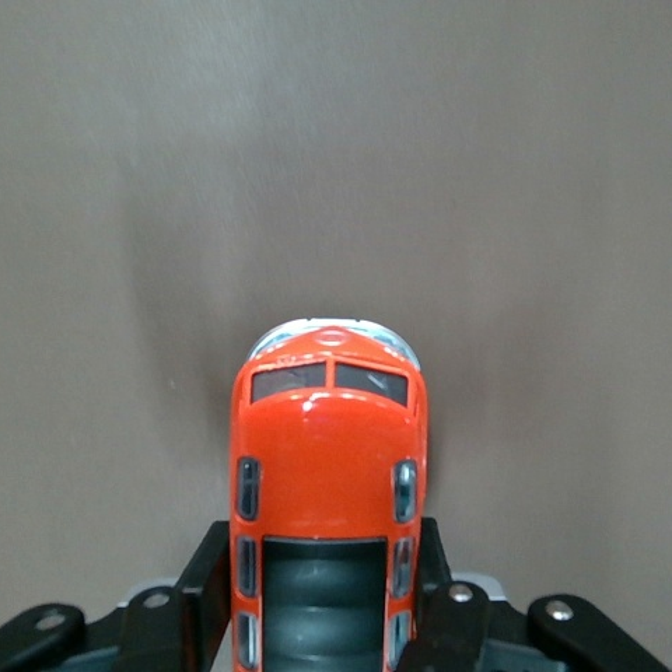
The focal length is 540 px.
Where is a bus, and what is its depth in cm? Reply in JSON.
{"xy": [331, 405], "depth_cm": 11.9}
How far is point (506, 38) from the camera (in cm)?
16.1
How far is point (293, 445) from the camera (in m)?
0.119
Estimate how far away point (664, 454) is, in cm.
17.8
